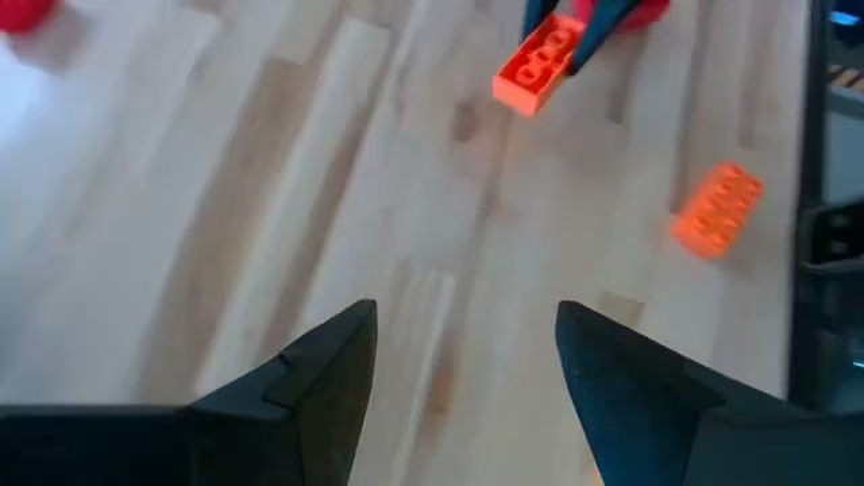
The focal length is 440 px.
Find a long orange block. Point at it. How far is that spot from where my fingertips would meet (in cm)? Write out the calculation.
Where the fingertips would meet: pixel (475, 323), depth ≈ 11.0 cm
Long orange block: pixel (527, 81), depth ≈ 25.9 cm
Forward = object depth - fingertip depth = 25.9 - 11.0 = 14.9 cm
Right of the fingertips ≈ 4.5 cm
Down from the fingertips ≈ -11.7 cm
Total distance = √(forward² + right² + down²) = √(14.9² + 4.5² + (-11.7)²) = 19.5 cm
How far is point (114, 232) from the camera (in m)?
0.274
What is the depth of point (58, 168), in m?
0.280
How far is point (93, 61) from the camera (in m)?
0.300
